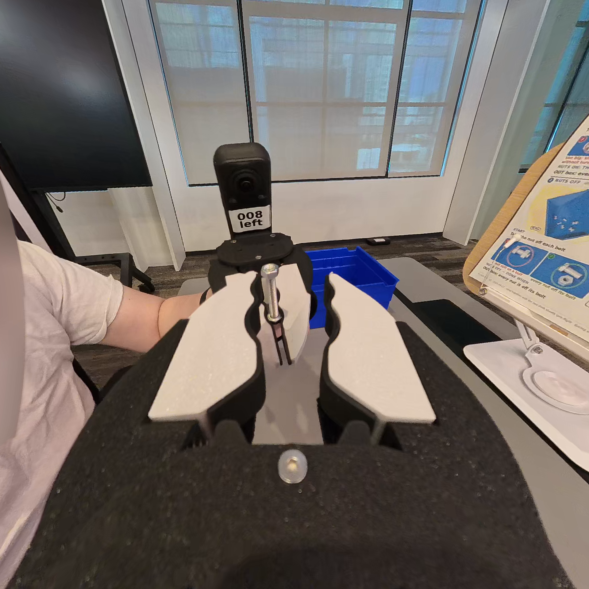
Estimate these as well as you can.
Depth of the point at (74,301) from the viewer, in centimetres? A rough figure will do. 35 centimetres or so.
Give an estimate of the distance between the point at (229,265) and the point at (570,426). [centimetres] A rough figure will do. Around 49 centimetres, point to point.
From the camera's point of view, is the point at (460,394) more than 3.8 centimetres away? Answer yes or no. yes
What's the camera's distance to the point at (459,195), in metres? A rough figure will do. Somewhere near 3.04 metres.
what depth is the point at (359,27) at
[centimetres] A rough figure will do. Depth: 228 centimetres.
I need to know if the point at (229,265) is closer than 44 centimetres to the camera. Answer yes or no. yes
